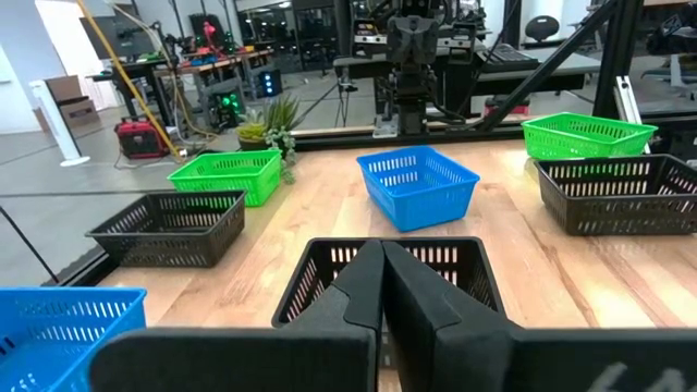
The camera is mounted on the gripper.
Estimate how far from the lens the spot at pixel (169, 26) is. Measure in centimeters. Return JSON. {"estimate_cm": 427.1}
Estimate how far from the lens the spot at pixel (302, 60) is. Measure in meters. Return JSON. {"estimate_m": 4.740}
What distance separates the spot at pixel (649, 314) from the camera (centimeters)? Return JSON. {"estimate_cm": 27.8}
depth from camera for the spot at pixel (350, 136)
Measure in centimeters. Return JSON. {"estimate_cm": 78.1}
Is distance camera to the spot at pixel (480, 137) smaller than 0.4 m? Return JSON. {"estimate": false}
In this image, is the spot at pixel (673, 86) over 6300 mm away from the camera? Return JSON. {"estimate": false}
